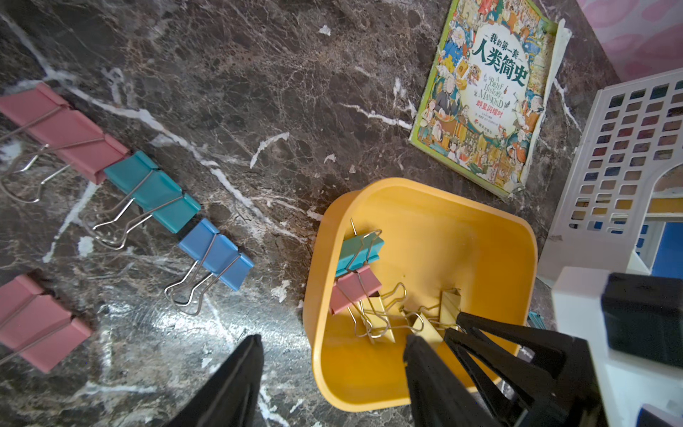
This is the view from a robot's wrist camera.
Would the NumPy slice img[:, img.shape[1] // 2:] include the teal binder clip at [150, 189]? Answer in JSON. Answer: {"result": "no"}
When packing items in order from the camera's right side to its left side, would the gripper be packed before the pink binder clip at [69, 137]? Answer in JSON. Answer: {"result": "yes"}
Suppose two copies of the teal binder clip at [150, 189] slid sideways at the same speed in opposite directions. Which way, left or right, is the one that exits the photo last going? Answer in JSON. Answer: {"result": "right"}
